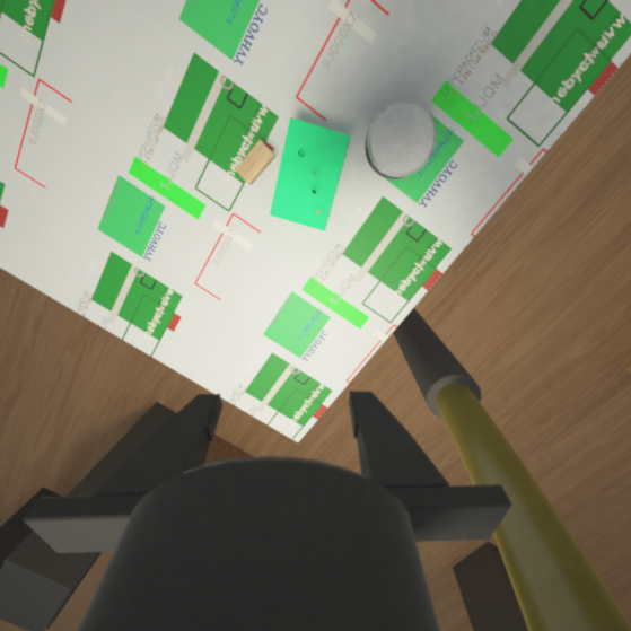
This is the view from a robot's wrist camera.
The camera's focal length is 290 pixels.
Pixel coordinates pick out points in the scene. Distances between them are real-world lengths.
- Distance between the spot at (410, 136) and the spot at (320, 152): 11.3cm
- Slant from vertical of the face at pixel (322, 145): 90°
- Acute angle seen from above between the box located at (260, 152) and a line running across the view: 44°
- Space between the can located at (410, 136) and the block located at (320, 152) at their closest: 2.1cm
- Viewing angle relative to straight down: 19°
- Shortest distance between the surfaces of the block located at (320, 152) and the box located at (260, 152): 1.7cm
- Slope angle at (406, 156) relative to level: 0°
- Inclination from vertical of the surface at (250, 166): 90°
